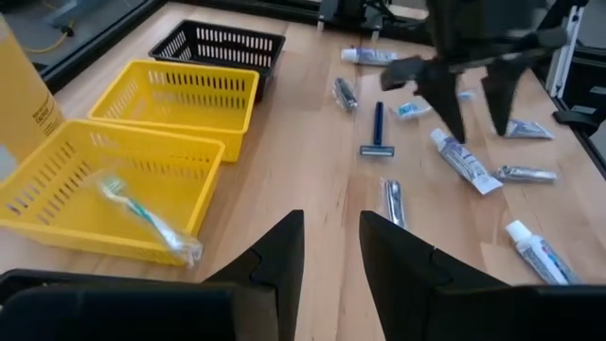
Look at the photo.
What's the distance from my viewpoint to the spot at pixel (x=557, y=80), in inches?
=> 20.7 in
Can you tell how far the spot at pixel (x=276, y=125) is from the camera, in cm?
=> 39.7 cm
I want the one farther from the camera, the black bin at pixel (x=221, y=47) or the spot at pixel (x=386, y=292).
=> the black bin at pixel (x=221, y=47)
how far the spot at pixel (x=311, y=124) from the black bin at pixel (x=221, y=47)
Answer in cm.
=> 19.9 cm
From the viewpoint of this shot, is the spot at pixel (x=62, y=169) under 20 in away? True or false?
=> true
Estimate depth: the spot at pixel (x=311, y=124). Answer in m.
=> 0.405 m
